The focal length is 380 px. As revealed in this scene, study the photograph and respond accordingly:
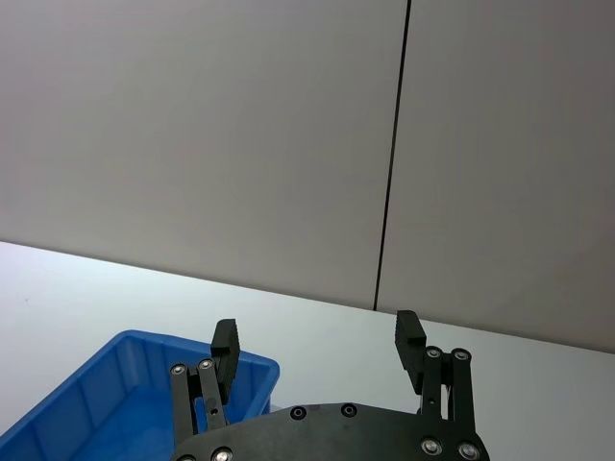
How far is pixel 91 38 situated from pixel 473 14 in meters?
0.50

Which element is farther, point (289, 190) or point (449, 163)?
point (289, 190)

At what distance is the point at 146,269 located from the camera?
0.65 meters

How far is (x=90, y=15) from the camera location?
519mm

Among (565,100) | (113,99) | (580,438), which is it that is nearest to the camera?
(580,438)

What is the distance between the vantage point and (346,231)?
53.7 cm

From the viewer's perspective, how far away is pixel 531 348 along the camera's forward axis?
49.1cm

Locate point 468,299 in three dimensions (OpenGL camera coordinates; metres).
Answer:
(0.225, -0.094, -0.522)

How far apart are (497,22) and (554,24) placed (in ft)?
0.18

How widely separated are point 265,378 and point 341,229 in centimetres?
25.5

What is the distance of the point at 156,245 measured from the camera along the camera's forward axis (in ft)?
2.11

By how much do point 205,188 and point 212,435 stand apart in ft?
1.64

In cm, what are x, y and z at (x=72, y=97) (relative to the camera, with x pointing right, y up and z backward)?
(-35.9, 20.6, -57.8)

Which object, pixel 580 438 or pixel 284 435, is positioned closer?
pixel 284 435

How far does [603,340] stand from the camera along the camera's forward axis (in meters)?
0.49

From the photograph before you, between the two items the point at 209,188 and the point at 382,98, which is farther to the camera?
the point at 209,188

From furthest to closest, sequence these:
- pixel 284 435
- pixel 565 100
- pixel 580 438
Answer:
pixel 565 100 > pixel 580 438 > pixel 284 435

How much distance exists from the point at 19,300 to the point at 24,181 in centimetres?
23.4

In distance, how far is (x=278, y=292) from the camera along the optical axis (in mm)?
609

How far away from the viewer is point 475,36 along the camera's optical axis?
0.41m

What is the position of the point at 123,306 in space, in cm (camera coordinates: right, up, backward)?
(-26.8, -11.2, -55.5)

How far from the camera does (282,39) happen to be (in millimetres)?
466

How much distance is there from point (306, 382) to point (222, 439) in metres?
0.34
